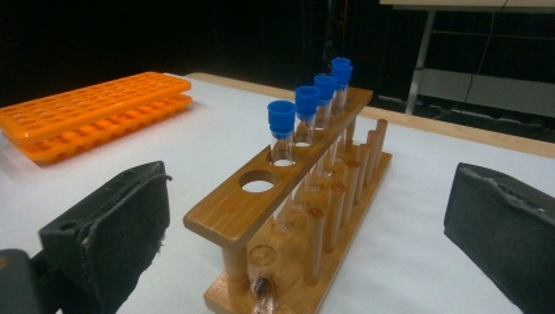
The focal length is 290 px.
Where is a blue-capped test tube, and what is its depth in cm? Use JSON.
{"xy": [280, 107], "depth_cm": 17.1}
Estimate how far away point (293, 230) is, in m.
0.231
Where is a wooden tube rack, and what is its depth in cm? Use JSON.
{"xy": [229, 219], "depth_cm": 14.3}
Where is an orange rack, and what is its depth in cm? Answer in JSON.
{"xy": [54, 126], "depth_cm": 33.5}
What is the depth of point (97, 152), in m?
0.376
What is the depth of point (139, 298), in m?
0.198
